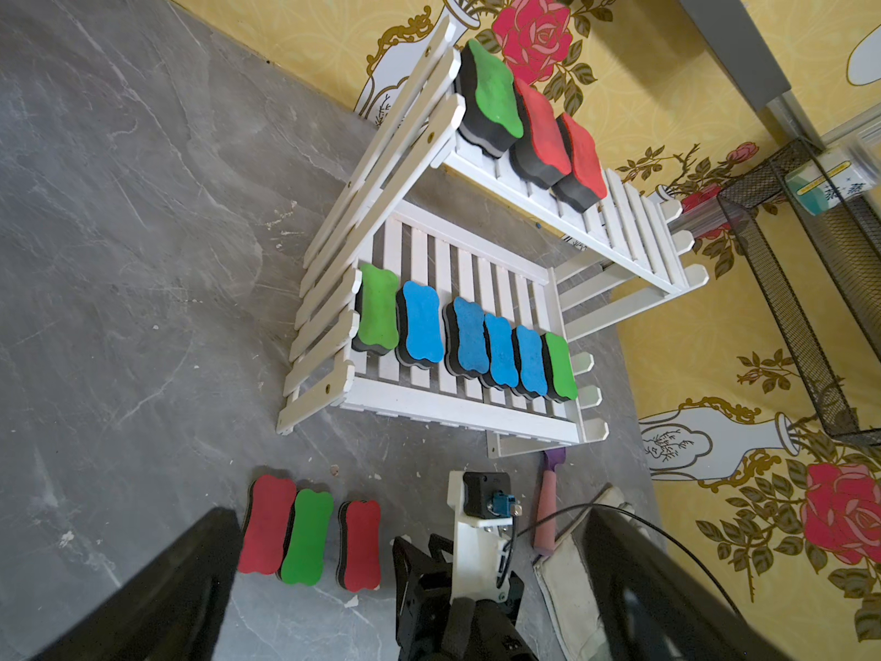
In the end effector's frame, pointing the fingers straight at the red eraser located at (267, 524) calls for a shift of 12.2 cm left and 20.9 cm down.
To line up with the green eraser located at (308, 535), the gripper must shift left.
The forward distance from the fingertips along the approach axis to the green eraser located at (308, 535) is 15.6 cm.
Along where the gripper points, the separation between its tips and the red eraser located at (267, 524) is 15.1 cm.
